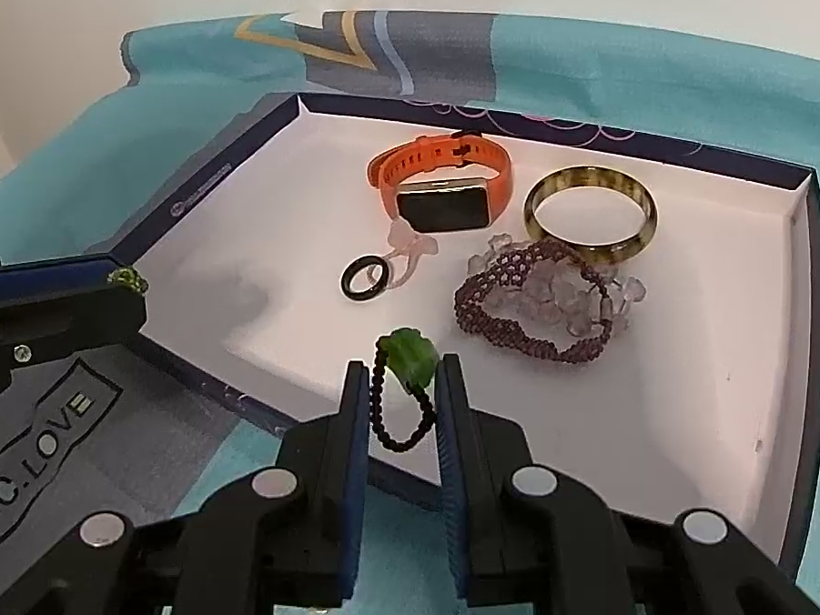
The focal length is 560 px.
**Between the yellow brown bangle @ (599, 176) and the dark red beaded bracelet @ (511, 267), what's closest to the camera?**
The dark red beaded bracelet

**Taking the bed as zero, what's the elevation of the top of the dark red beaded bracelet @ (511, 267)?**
1.8 cm

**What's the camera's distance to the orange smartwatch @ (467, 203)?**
24.8 cm

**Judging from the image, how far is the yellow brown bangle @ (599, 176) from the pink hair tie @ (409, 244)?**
10.0 cm

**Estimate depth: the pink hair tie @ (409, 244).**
24.8 cm

